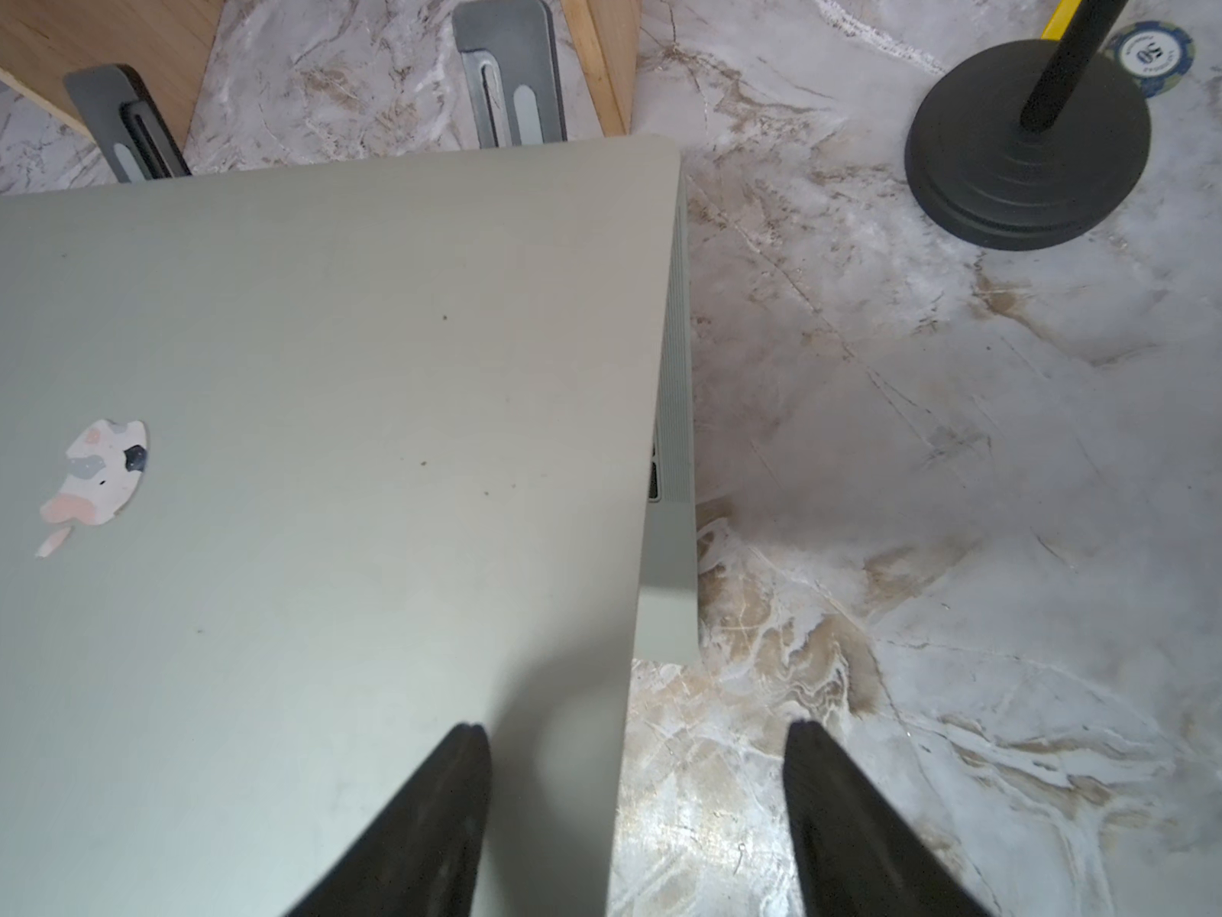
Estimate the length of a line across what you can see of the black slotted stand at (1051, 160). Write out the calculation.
Actual size ≈ 11.1 cm
Edges: (994, 46), (1086, 231)
Apparent size = √((1086 − 994)² + (231 − 46)²) = 207 px
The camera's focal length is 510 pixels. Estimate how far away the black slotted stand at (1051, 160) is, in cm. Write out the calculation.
Distance from the camera = focal length × actual size ÷ apparent size = 510 × 11.1 ÷ 207 = 27.3 cm
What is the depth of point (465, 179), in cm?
16.0
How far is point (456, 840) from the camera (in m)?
0.08
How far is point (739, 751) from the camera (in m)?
0.25
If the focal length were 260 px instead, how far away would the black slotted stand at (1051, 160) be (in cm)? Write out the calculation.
Distance from the camera = focal length × actual size ÷ apparent size = 260 × 11.1 ÷ 207 = 13.9 cm
